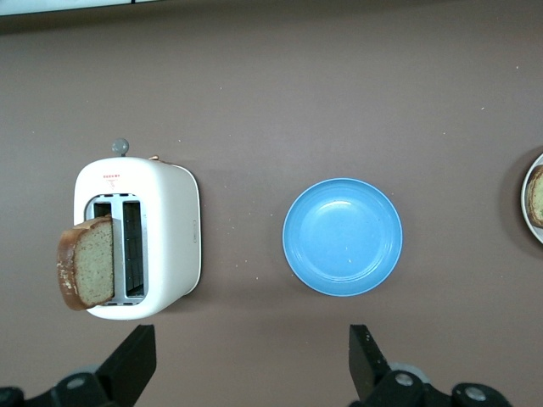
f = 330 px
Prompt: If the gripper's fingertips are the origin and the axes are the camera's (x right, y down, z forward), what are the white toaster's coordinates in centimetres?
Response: (-15.6, -7.6, 27.3)

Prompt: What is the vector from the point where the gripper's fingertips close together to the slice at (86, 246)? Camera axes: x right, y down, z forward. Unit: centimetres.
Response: (-21.4, -1.6, 22.4)

